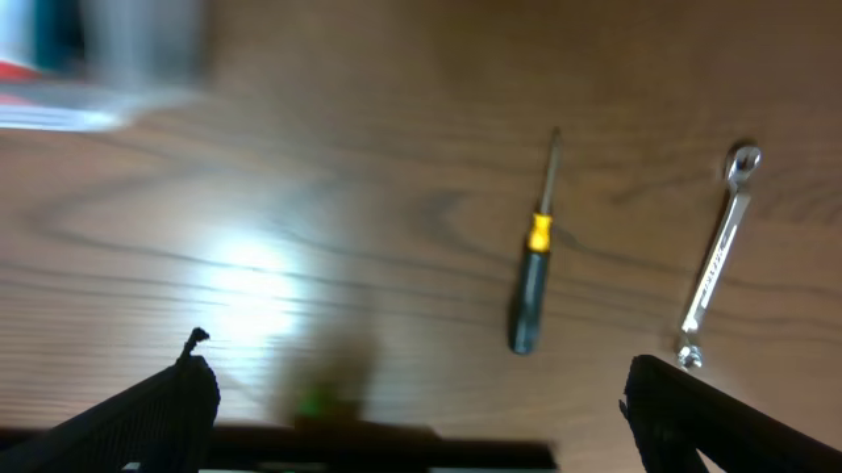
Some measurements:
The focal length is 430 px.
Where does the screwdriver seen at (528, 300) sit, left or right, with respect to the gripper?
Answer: right
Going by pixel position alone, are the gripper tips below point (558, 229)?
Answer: yes
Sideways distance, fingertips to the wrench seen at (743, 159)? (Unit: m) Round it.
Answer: 0.21 metres to the right
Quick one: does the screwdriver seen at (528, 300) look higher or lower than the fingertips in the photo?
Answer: higher
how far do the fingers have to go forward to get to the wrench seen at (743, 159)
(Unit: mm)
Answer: 204 millimetres
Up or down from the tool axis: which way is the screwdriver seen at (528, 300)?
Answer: down
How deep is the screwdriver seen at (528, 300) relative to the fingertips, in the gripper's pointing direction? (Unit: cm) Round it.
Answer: 17 centimetres
